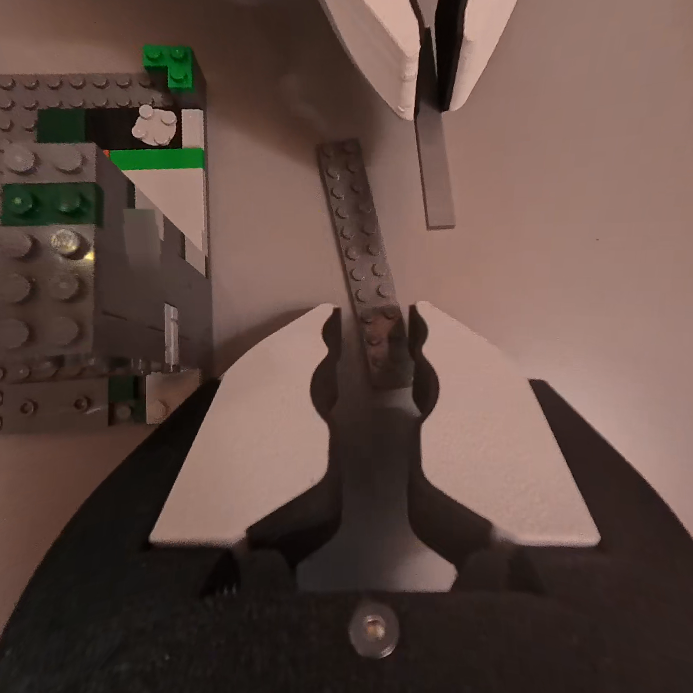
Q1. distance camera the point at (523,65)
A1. 16.5 centimeters

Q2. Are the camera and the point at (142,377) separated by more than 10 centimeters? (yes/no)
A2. Yes

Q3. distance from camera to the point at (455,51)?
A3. 10.1 centimeters

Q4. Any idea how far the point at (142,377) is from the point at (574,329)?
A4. 15.8 centimeters

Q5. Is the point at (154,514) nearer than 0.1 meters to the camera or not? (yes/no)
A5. Yes

